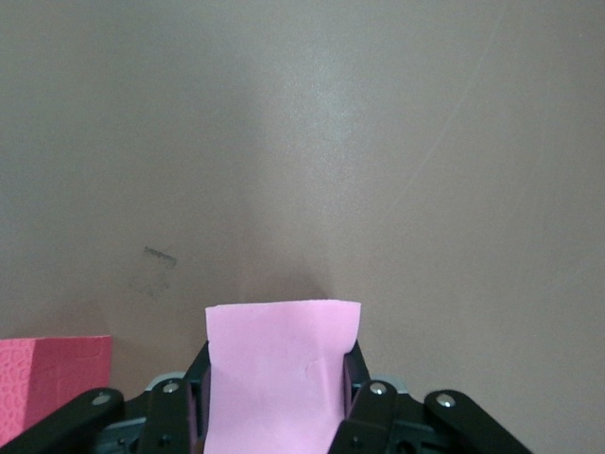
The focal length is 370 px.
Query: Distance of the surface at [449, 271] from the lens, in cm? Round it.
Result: about 21 cm
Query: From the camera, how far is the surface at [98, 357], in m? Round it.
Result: about 0.18 m
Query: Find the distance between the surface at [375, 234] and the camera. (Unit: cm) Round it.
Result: about 21 cm
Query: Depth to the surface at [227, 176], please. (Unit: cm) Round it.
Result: about 22 cm
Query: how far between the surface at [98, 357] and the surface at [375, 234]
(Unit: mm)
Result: about 159 mm
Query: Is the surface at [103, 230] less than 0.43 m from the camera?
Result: yes
